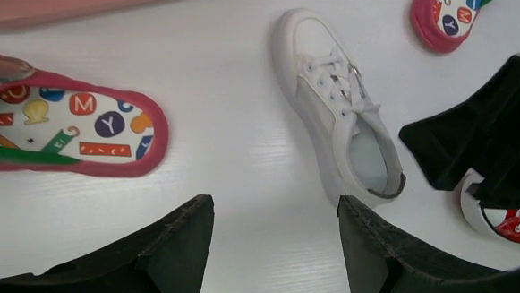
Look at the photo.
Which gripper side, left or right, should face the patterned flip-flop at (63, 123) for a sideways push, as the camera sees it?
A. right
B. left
B
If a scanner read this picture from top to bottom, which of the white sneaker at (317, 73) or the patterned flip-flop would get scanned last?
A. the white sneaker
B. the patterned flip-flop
B
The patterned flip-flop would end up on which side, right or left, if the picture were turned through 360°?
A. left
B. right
A
